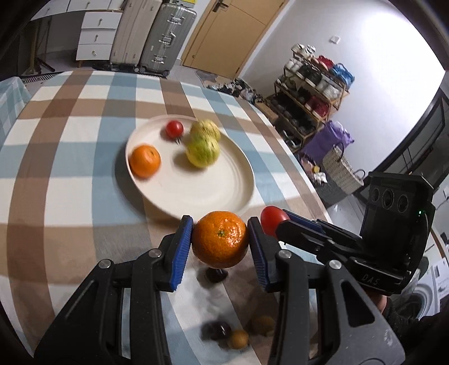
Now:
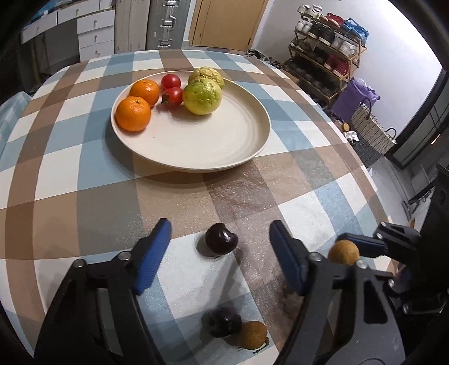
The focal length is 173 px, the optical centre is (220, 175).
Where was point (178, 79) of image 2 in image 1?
[181, 126]
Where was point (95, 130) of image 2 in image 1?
[104, 165]
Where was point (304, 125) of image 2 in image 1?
[279, 176]
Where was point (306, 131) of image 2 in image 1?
[280, 183]
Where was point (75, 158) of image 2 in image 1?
[85, 191]
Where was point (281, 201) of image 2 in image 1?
hidden
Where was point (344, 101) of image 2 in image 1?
[318, 142]
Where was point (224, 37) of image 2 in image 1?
[215, 62]
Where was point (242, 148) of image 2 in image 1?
[230, 202]
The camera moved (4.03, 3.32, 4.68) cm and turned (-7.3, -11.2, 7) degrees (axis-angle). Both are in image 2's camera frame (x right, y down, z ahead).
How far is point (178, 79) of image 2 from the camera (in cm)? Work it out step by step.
Same point in image 1: (181, 126)
Lens distortion: too large to triangulate
Estimated depth ≈ 22.2 cm
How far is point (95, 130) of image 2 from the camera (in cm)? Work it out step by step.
Same point in image 1: (104, 165)
Lens distortion: too large to triangulate
Estimated depth ≈ 17.2 cm
